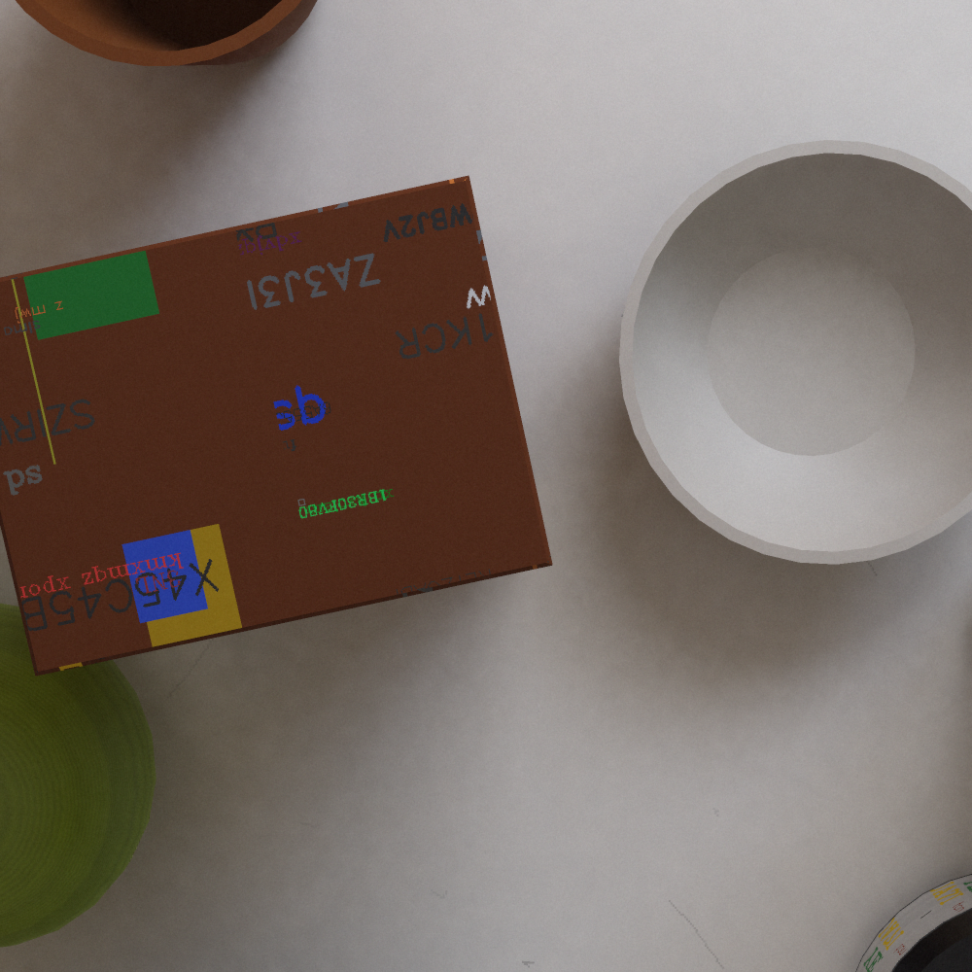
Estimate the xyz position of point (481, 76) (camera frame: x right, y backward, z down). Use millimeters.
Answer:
(-1, -537, -102)

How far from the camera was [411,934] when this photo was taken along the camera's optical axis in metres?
0.553

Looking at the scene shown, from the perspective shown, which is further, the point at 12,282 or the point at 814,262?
the point at 814,262

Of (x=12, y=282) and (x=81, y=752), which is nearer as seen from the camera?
(x=12, y=282)

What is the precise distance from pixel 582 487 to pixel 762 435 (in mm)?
47

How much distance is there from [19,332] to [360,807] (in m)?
0.216

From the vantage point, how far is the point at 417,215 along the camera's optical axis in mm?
368

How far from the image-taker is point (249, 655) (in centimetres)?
54.8

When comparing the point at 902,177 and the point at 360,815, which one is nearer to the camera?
the point at 902,177

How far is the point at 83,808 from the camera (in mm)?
485

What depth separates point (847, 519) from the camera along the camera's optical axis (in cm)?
52.5

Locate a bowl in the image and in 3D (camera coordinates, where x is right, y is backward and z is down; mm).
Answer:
(810,352), at (80, -538, -33)

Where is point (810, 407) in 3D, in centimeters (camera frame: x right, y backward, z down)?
(8.1, -53.9, -1.9)

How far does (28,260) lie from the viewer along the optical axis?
541 millimetres

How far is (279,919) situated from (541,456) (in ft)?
0.446

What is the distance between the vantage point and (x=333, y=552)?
14.66 inches

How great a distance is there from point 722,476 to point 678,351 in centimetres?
3.3

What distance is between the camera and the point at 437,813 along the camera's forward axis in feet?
1.807
